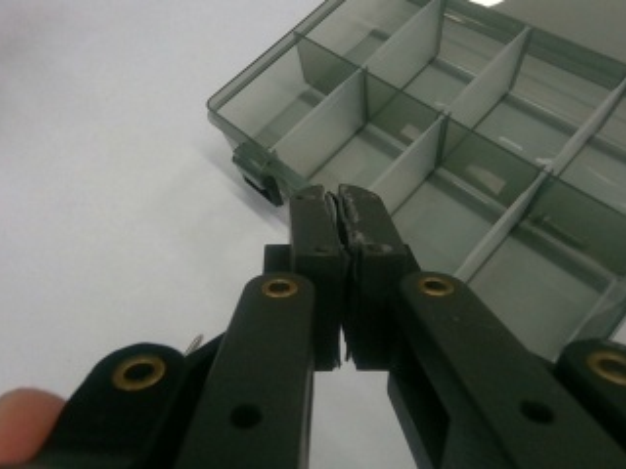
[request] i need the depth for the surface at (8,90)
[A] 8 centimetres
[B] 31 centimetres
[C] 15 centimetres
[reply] [B]
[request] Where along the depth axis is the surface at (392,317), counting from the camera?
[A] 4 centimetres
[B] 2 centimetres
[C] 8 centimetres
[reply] [C]
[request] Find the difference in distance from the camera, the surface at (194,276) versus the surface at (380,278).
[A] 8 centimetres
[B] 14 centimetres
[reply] [B]
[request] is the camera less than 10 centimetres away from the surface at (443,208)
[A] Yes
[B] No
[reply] [B]
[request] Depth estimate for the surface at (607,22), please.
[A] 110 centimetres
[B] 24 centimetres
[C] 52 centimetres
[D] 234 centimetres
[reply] [B]
